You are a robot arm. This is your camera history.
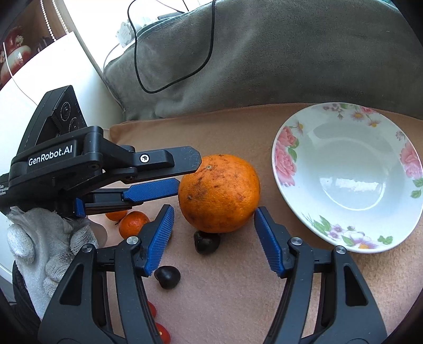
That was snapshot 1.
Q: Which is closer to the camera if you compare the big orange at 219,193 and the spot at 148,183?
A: the big orange at 219,193
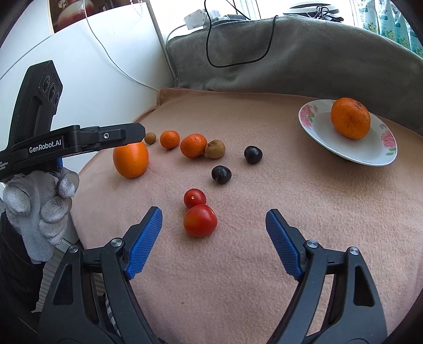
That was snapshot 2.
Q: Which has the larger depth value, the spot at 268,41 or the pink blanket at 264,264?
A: the spot at 268,41
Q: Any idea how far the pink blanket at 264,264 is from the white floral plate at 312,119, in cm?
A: 22.6 cm
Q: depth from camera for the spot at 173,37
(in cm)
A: 37.6 cm
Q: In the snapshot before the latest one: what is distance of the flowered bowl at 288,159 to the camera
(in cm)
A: 14.4 cm
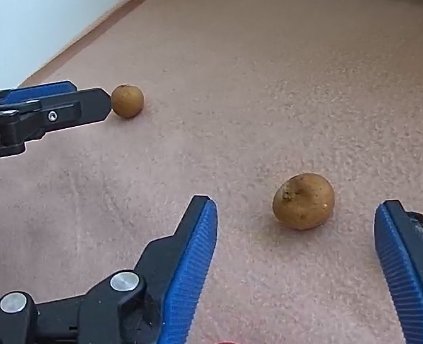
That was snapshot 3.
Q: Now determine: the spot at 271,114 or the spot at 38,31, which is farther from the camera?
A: the spot at 38,31
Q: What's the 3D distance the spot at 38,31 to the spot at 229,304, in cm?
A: 34.0 cm
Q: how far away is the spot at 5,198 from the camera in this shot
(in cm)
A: 28.2 cm
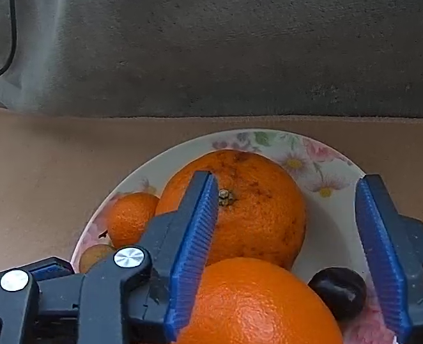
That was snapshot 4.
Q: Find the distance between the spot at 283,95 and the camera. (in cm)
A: 22.3 cm
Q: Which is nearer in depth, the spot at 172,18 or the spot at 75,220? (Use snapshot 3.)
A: the spot at 75,220
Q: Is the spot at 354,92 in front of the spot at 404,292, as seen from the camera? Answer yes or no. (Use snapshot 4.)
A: no
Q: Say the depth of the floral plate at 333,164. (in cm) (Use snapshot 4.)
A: 19.2 cm
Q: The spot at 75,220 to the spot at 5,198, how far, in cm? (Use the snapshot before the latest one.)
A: 8.6 cm
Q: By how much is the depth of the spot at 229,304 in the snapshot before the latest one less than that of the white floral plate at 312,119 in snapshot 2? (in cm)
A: 4.6 cm
